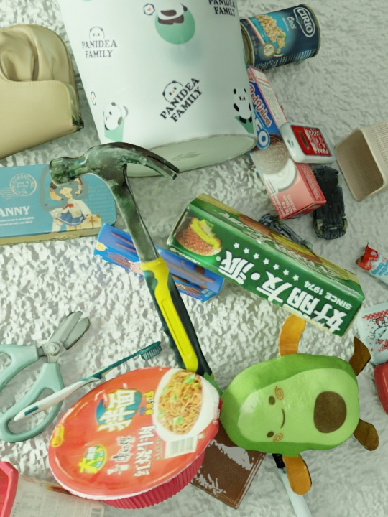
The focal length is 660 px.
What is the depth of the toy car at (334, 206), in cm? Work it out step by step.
Edge pixels: (330, 166), (330, 239)
True size across the line of sight: about 10.4 cm
Apparent size = 239 - 166 = 73 px
Distance from the camera = focal length * true size / apparent size = 660 * 10.4 / 73 = 94.0 cm
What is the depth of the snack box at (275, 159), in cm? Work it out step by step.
Edge pixels: (248, 67), (316, 208)
True size across the line of sight: about 21.3 cm
Apparent size = sqrt((316 - 248)^2 + (208 - 67)^2) = 157 px
Distance from the camera = focal length * true size / apparent size = 660 * 21.3 / 157 = 89.5 cm
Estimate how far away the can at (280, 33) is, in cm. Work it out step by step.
Edge pixels: (244, 46), (319, 29)
True size across the line of sight: about 10.9 cm
Apparent size = sqrt((319 - 244)^2 + (46 - 29)^2) = 77 px
Distance from the camera = focal length * true size / apparent size = 660 * 10.9 / 77 = 93.4 cm
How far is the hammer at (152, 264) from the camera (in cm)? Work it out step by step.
Edge pixels: (62, 157), (213, 379)
True size across the line of sight: about 30.8 cm
Apparent size = sqrt((213 - 62)^2 + (379 - 157)^2) = 268 px
Distance from the camera = focal length * true size / apparent size = 660 * 30.8 / 268 = 75.9 cm
